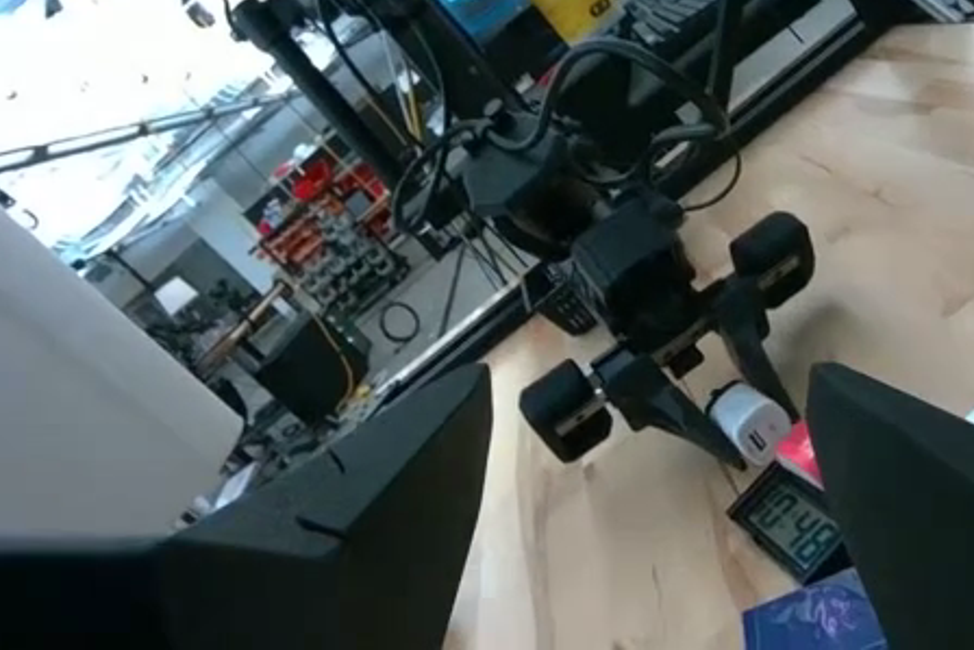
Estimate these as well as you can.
Horizontally, the small black display is offset from the gripper to the right.
Along the tool axis, the small black display sits beyond the tool tip by 15.3cm.
Horizontally, the white charger near (753, 422) is offset from the gripper to the right.
Measured from the camera, the white charger near (753, 422) is 33.6cm away.
